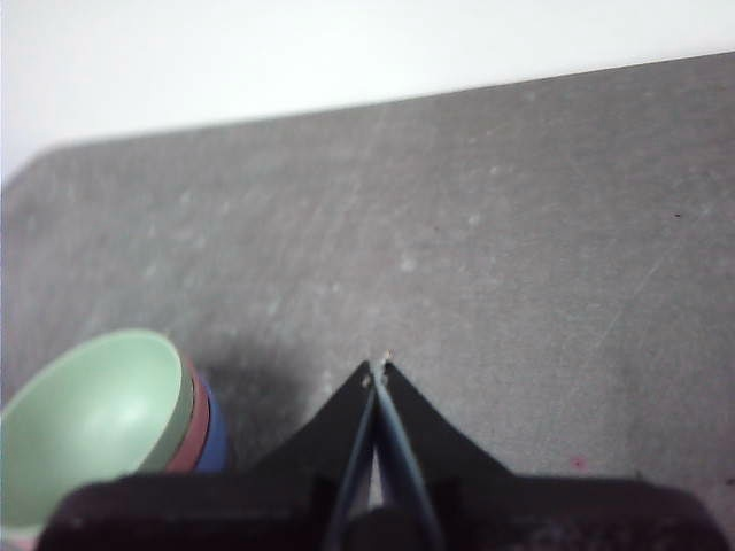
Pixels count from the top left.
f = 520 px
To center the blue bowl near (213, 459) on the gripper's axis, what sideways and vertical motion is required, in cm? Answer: left by 11.3 cm, down by 17.7 cm
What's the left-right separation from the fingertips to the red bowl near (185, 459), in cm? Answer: left by 12.1 cm
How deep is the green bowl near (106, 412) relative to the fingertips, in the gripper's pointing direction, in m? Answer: 0.230 m
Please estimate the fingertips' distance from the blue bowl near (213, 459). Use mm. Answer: 272 mm
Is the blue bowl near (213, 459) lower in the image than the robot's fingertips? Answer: yes
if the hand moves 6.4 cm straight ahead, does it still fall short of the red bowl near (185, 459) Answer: yes
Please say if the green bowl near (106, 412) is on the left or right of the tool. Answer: left
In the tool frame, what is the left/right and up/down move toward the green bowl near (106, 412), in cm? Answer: left by 21.4 cm, down by 17.9 cm
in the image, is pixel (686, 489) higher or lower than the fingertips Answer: lower
